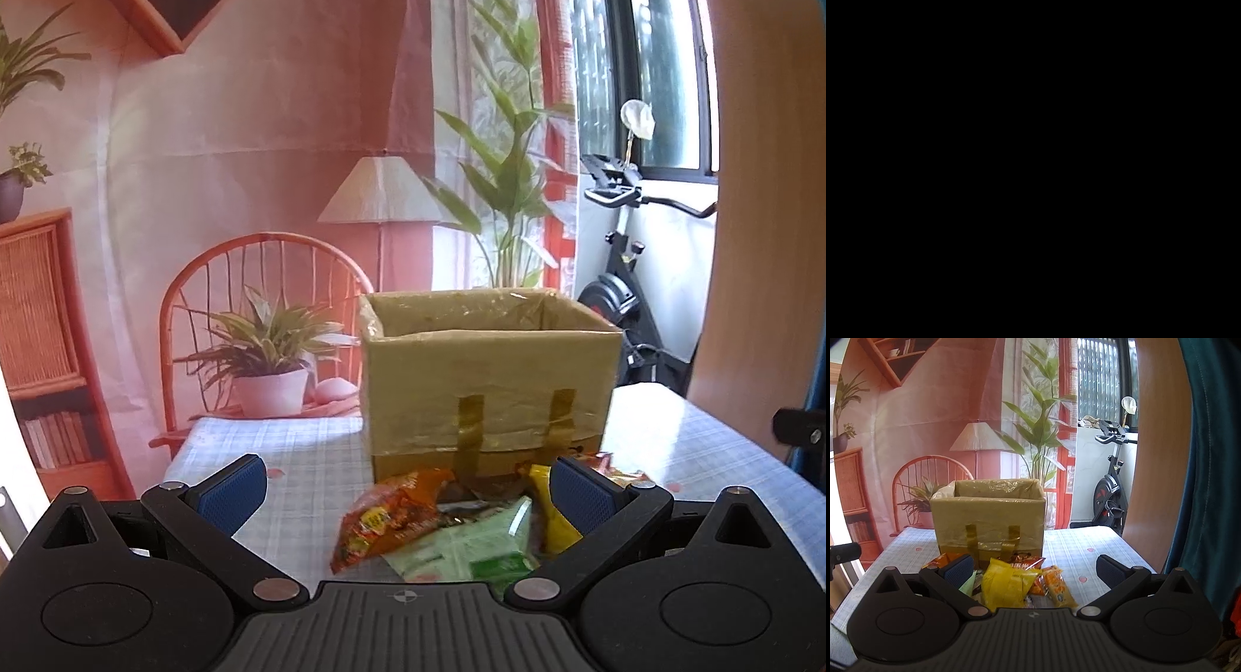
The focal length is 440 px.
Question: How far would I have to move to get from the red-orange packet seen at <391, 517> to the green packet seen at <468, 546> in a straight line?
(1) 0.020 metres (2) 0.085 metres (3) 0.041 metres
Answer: (2)

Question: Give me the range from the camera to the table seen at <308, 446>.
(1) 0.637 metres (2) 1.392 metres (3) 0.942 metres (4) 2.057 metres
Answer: (1)

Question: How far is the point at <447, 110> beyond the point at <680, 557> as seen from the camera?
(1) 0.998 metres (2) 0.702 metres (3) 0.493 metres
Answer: (2)

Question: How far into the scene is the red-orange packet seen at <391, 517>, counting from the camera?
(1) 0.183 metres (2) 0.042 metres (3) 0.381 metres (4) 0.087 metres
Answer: (3)

